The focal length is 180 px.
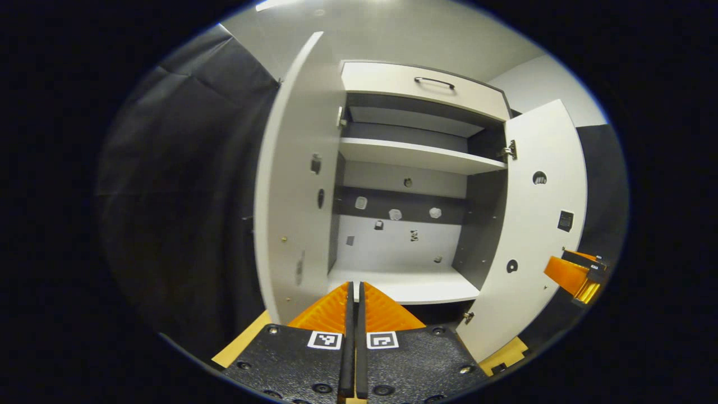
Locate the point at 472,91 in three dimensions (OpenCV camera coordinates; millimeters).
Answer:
(334, -382, 342)

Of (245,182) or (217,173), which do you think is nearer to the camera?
(217,173)

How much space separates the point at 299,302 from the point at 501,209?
1.825 ft

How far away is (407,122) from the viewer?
581 mm

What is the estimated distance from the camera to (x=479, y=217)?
530 millimetres

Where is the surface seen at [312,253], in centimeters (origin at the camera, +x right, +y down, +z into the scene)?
(-7.8, 9.1, 28.3)

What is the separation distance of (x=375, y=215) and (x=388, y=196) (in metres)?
0.099

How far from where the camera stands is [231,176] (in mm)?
598

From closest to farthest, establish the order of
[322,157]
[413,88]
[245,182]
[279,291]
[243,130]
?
1. [279,291]
2. [322,157]
3. [413,88]
4. [243,130]
5. [245,182]

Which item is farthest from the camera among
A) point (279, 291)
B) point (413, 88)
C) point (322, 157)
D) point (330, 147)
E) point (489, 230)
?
point (489, 230)

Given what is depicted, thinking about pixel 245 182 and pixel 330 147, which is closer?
pixel 330 147

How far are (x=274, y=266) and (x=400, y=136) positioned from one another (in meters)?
0.679

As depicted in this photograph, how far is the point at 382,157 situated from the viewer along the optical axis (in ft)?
1.821

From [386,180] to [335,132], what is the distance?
1.252 ft

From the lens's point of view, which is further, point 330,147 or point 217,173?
point 217,173

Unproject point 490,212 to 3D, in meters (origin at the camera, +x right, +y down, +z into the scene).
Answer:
(0.420, 0.027, 0.462)

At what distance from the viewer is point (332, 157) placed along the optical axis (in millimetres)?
358

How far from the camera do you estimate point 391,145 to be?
0.402 meters

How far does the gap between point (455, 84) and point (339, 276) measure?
2.611ft

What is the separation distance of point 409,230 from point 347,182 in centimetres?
33.4

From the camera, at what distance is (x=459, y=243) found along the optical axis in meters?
0.661

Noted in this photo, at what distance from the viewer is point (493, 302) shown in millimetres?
326

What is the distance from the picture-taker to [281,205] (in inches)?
6.46
